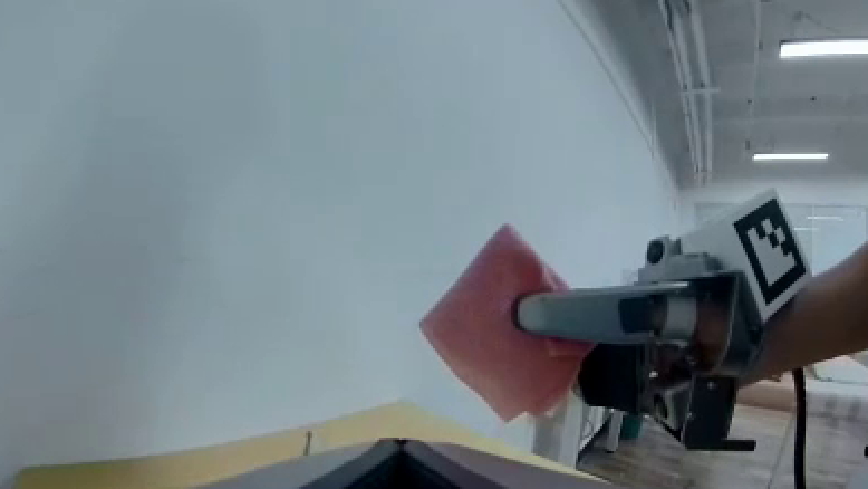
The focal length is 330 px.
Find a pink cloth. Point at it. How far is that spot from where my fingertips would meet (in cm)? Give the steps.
Where the fingertips would meet: pixel (423, 428), depth ≈ 11.0 cm
Pink cloth: pixel (518, 369), depth ≈ 19.9 cm
Forward = object depth - fingertip depth = 19.9 - 11.0 = 8.9 cm
Right of the fingertips ≈ 6.6 cm
Down from the fingertips ≈ 0.6 cm
Distance = √(forward² + right² + down²) = √(8.9² + 6.6² + 0.6²) = 11.1 cm
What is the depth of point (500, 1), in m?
0.821
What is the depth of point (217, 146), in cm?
38.6
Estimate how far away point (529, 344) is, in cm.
19.4
